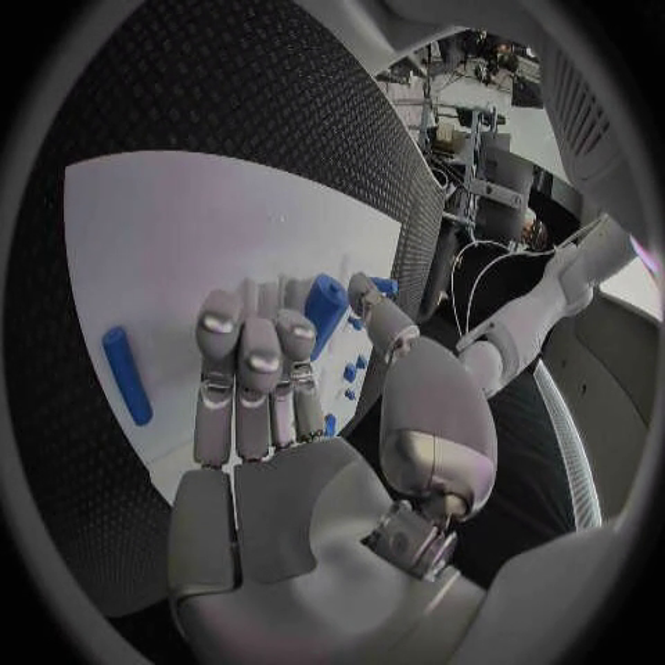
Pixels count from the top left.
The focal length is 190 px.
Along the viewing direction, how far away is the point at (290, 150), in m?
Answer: 0.115
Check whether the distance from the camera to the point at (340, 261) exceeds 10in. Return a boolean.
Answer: False
